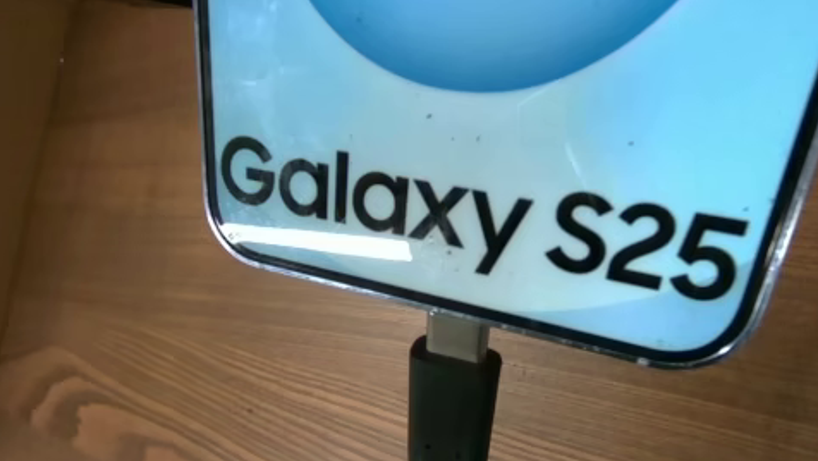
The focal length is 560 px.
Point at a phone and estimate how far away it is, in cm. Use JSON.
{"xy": [511, 160], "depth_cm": 6.0}
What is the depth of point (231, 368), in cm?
50.4
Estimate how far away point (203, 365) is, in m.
0.523
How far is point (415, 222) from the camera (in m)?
0.067
